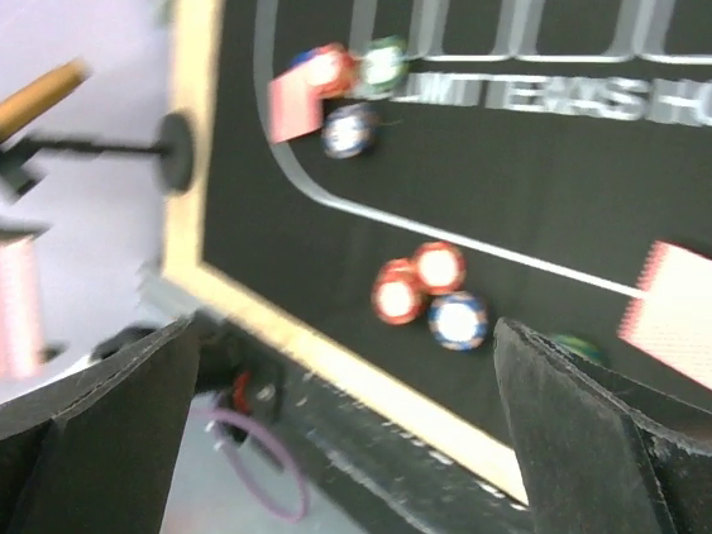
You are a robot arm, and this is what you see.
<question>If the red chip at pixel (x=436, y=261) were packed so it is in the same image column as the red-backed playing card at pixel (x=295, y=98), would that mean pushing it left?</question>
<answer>Yes</answer>
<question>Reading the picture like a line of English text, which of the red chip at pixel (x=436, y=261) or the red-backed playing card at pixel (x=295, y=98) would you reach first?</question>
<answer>The red-backed playing card</answer>
